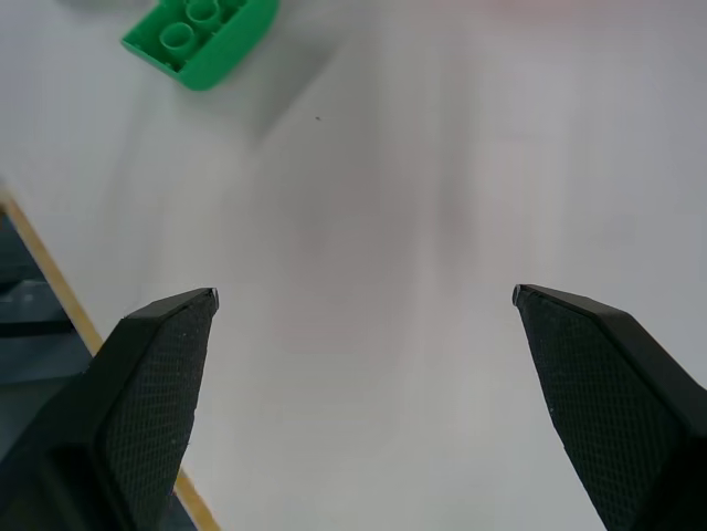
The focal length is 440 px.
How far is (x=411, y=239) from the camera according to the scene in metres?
0.174

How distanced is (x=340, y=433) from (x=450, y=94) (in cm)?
14.7

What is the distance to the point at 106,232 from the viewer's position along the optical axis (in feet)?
0.605

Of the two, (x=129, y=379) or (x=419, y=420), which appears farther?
(x=419, y=420)

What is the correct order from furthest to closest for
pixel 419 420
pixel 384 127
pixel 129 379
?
pixel 384 127, pixel 419 420, pixel 129 379

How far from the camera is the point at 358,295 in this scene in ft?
0.553

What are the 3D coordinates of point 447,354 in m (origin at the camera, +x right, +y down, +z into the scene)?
(0.037, 0.033, 0.160)

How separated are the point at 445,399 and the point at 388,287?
0.046 metres

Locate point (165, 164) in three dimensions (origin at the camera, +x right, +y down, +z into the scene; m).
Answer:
(-0.079, -0.043, 0.189)

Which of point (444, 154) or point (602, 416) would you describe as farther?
point (444, 154)

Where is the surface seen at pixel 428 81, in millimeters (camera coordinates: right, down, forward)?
(36, -81, 194)

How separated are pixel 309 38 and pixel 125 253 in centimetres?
12.7

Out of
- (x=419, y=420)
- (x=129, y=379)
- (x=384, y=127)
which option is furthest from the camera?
(x=384, y=127)

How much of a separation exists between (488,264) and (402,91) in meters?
0.086

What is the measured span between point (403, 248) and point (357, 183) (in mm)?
34

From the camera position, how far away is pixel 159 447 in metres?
0.070

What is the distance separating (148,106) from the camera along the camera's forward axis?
195mm

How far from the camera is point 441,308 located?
6.52 inches

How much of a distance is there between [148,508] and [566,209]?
17.0 centimetres

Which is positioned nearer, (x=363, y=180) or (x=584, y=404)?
(x=584, y=404)

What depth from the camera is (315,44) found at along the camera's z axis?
0.202 m

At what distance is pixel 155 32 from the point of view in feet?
0.579

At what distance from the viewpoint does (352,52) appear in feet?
0.655
